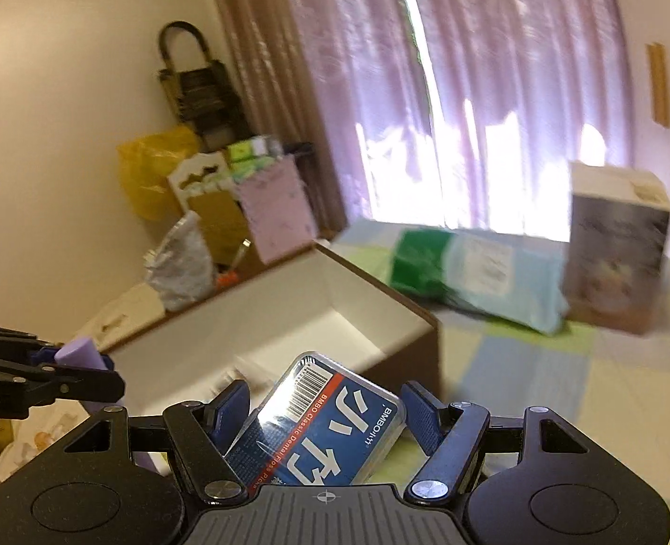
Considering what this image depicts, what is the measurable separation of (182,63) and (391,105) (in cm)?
117.5

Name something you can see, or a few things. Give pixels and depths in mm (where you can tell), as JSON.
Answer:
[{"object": "bottle", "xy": [77, 354], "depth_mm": 159}, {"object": "brown box", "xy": [421, 354], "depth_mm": 303}, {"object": "clear dental floss pick box", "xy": [327, 425]}]

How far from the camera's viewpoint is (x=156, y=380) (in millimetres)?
437

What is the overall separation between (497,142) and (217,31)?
168.4cm

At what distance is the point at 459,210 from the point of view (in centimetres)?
154.2

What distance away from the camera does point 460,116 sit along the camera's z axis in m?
1.318

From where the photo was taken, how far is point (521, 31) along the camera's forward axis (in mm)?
966

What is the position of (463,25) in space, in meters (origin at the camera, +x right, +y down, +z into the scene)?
(0.506, -0.983, 1.073)

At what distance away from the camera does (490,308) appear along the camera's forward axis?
436mm

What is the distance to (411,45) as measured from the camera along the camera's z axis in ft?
4.003

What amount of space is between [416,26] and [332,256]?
4.145 feet

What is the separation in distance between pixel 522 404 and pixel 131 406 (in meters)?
0.500

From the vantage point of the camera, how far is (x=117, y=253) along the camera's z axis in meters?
1.476

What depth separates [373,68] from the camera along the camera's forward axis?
1.374 metres

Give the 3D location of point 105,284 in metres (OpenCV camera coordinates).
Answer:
(-1.106, 0.037, 1.446)

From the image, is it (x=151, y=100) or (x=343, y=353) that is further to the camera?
(x=151, y=100)

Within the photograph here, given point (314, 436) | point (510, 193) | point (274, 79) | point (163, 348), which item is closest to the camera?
point (314, 436)

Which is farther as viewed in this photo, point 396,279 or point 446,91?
point 446,91
